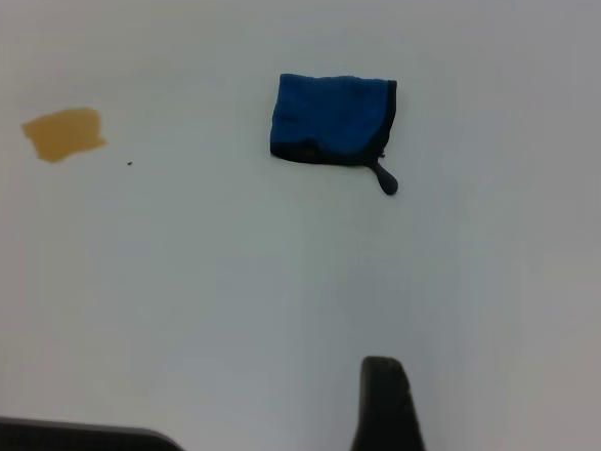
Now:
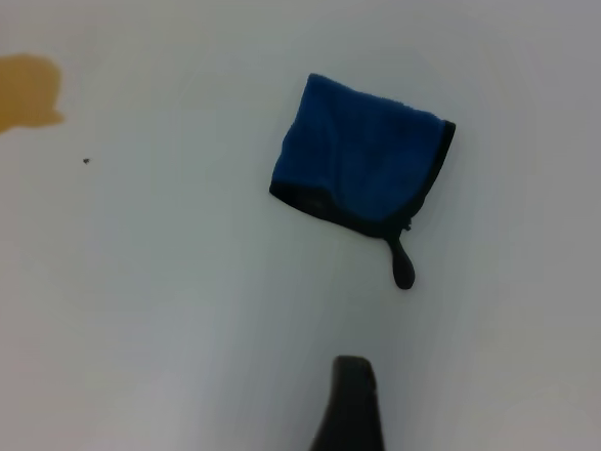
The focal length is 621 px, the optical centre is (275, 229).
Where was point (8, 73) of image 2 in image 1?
[60, 122]
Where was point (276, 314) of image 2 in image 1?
[298, 231]
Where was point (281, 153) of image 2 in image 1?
[272, 126]
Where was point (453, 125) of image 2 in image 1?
[394, 82]
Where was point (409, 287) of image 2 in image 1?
[394, 192]
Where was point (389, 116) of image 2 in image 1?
[346, 87]
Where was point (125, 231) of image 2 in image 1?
[167, 201]
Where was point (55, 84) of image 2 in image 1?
[96, 122]
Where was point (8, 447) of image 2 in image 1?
[108, 364]
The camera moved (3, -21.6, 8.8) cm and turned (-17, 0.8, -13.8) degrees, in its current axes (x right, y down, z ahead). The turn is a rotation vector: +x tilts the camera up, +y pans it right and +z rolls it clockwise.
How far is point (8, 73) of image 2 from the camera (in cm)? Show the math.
In image 1: (60, 122)
Lens distortion: small
Without the rotation = (60, 122) rotated by (17, -0.8, 13.8) degrees = (84, -142)
Disparity in y = -142 - 73 = -215 px
Pixels from centre = -142 - 229 = -371 px
Depth = (focal length * move down - pixels from centre * move ahead) / disparity = (621 * (-21.6) - (-371) * 8.8) / (-215) = (-13413.6 - (-3264.8)) / (-215) = -10148.8 / (-215) = 47.2 cm
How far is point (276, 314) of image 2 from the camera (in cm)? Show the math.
In image 1: (298, 231)
Lens distortion: small
Without the rotation = (298, 231) rotated by (17, -0.8, 13.8) degrees = (312, 48)
Disparity in y = 48 - 314 = -266 px
Pixels from centre = 48 - 229 = -181 px
Depth = (focal length * move down - pixels from centre * move ahead) / disparity = (621 * (-21.6) - (-181) * 8.8) / (-266) = (-13413.6 - (-1592.8)) / (-266) = -11820.8 / (-266) = 44.4 cm
